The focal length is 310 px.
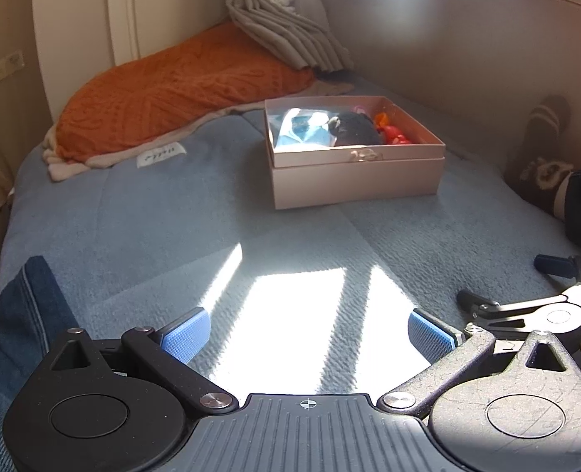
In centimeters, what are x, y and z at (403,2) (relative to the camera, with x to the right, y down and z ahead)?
(23.1, -49.5, 48.8)

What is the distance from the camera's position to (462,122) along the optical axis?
1.654 ft

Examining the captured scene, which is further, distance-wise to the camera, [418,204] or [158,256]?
[418,204]

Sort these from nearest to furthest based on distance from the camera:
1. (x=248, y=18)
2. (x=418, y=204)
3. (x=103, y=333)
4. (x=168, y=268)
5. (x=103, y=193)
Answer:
1. (x=103, y=333)
2. (x=168, y=268)
3. (x=418, y=204)
4. (x=103, y=193)
5. (x=248, y=18)

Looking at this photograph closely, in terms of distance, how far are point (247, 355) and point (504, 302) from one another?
214 millimetres

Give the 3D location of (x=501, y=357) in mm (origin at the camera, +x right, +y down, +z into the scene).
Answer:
(68, 40, 78)

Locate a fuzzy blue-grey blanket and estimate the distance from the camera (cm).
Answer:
(160, 226), 32.5 cm

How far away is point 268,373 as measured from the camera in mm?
197

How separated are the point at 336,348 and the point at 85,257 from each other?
0.276 metres

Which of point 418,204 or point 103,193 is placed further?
point 103,193

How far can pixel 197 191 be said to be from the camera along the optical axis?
1.250 ft

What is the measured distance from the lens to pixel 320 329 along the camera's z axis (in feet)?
0.730

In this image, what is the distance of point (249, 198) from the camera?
1.181 ft

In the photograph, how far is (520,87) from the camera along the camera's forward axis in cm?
37.8

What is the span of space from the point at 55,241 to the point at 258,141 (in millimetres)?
337

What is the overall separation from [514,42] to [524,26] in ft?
0.129

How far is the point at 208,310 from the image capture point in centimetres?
23.8

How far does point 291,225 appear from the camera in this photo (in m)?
0.317
